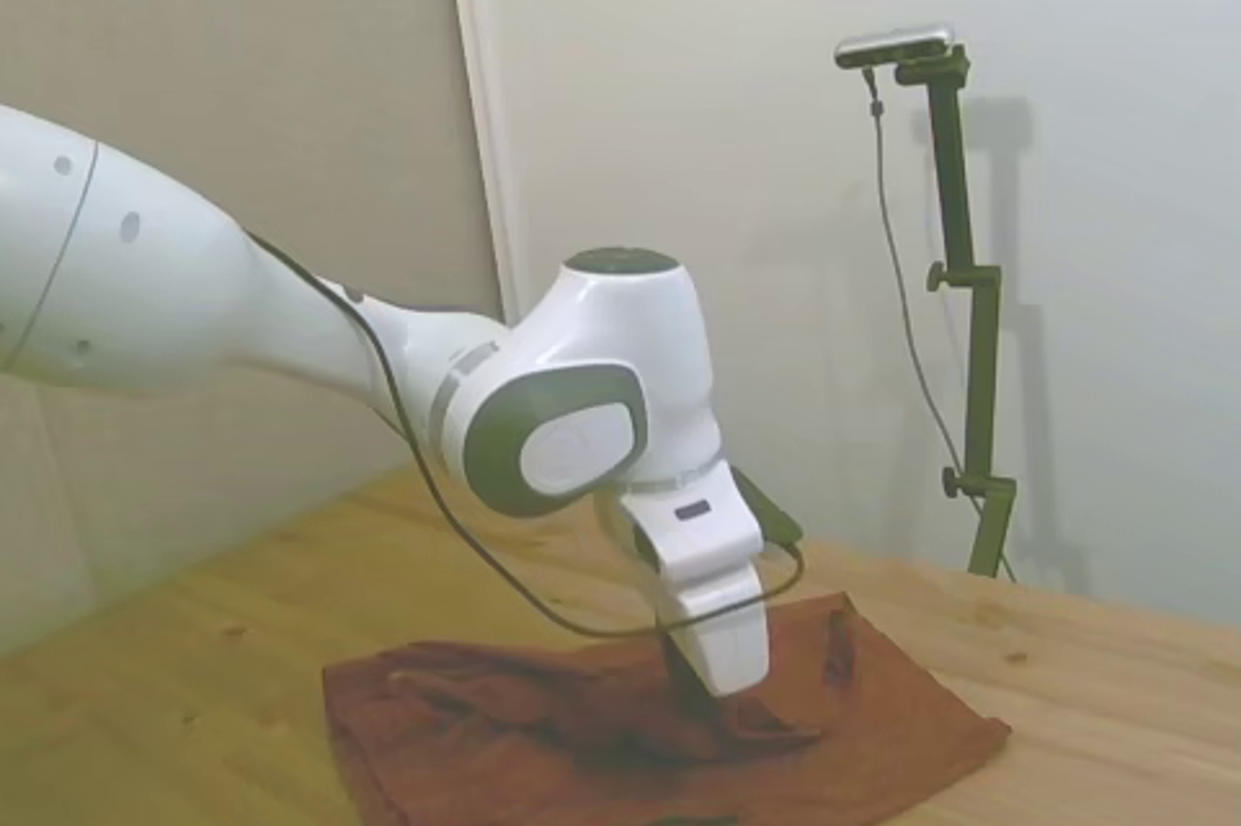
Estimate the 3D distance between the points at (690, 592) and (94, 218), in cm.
36.6
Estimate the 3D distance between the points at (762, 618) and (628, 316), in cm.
19.2
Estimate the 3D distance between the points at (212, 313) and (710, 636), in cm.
32.6
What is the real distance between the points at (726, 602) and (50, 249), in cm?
39.1
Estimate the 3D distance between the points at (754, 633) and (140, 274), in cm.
38.4
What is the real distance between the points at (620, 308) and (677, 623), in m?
0.211
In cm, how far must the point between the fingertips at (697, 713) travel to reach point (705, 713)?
1.1
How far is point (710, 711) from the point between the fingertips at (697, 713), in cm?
1.3
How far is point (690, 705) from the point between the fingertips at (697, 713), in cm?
2.4
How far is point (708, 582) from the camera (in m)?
0.584
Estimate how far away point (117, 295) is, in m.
0.413
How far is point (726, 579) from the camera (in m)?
0.585
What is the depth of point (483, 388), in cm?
54.2
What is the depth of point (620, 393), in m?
0.552
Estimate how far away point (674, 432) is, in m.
0.598
